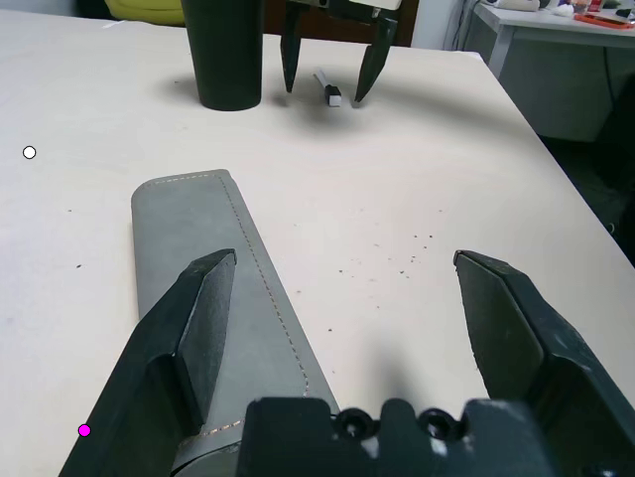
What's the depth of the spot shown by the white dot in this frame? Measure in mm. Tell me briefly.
Around 284 millimetres.
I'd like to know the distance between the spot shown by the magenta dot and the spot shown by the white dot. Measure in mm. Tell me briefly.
Around 299 millimetres, point to point.
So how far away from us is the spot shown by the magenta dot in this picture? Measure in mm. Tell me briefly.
It's roughly 62 millimetres from the lens.
